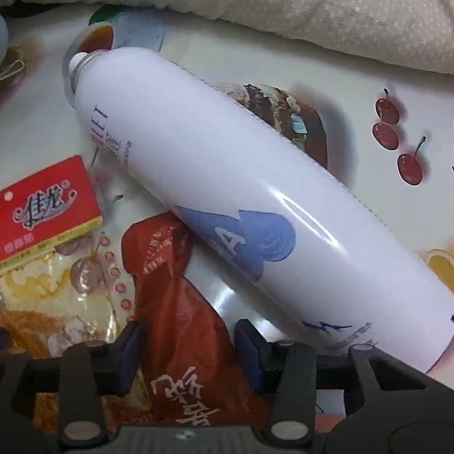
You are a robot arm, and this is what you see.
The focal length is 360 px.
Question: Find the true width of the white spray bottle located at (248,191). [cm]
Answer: ~4.8 centimetres

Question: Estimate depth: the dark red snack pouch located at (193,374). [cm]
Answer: ~12.0 centimetres

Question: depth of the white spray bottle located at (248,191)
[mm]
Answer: ~119 millimetres

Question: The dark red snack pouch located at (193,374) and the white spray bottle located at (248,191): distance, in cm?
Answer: ~6.7 centimetres

